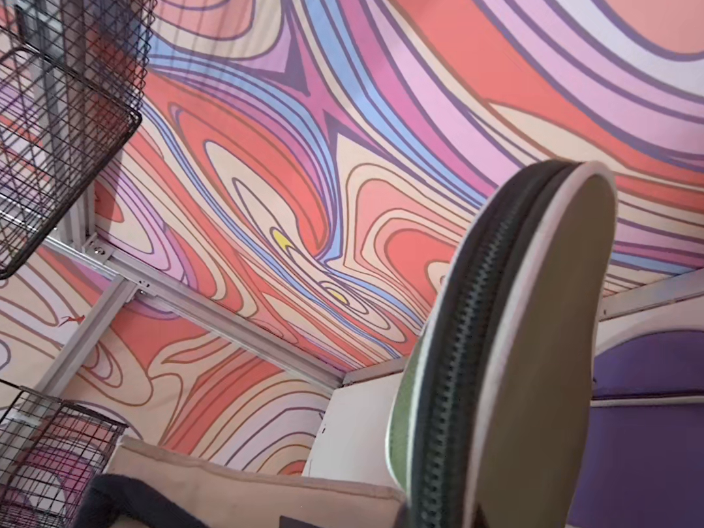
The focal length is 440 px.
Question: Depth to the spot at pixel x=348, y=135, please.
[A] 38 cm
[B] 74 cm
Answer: [A]

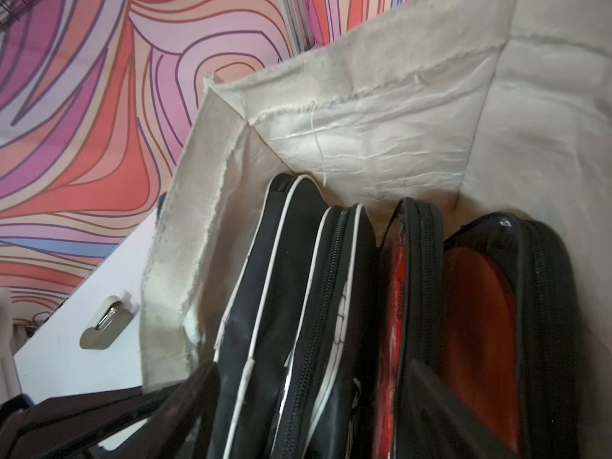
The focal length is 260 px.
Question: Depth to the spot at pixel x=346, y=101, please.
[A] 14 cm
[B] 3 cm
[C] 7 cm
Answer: [A]

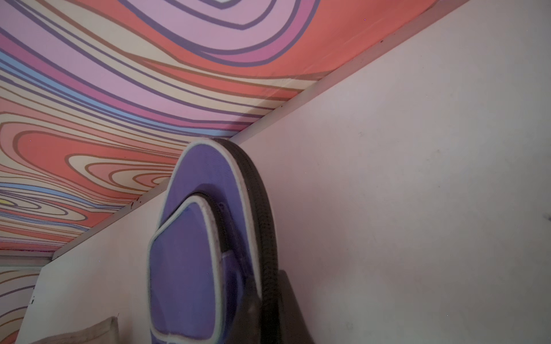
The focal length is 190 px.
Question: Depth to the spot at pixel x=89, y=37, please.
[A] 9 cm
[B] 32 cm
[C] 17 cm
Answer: [C]

